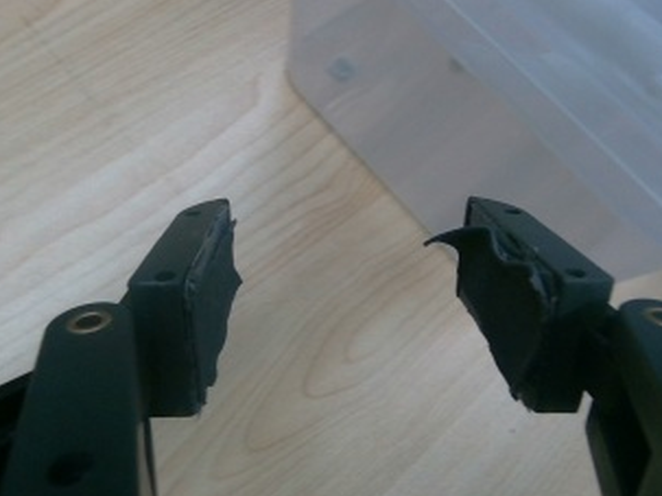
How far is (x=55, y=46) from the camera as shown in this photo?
218mm

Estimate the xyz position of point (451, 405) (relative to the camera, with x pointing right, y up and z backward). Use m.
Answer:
(0.048, -0.063, -0.193)

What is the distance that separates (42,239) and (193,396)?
14.6 cm

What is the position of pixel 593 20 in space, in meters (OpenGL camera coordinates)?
(0.147, 0.128, -0.269)

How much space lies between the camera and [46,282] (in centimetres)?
18.5

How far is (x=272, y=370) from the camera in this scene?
0.613 feet

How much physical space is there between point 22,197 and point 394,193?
16.0 centimetres

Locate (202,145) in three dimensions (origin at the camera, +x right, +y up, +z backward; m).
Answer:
(-0.059, 0.047, -0.213)

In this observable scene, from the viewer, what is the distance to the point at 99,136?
0.207 m

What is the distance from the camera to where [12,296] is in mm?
182

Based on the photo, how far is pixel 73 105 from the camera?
0.690ft

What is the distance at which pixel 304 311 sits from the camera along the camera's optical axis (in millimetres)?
196

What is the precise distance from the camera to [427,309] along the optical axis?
204mm

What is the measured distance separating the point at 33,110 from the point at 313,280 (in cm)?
14.7

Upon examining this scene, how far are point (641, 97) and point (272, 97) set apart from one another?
0.197 meters

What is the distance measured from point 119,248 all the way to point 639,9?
0.309m

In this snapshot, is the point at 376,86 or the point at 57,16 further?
the point at 57,16

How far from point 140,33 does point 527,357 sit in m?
0.228

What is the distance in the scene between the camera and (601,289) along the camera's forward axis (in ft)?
0.254

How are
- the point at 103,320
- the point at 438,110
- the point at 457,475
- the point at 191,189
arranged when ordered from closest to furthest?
the point at 103,320
the point at 438,110
the point at 457,475
the point at 191,189

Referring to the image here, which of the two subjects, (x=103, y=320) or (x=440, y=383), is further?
(x=440, y=383)

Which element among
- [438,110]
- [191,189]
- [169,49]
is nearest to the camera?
[438,110]

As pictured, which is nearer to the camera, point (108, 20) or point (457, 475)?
point (457, 475)
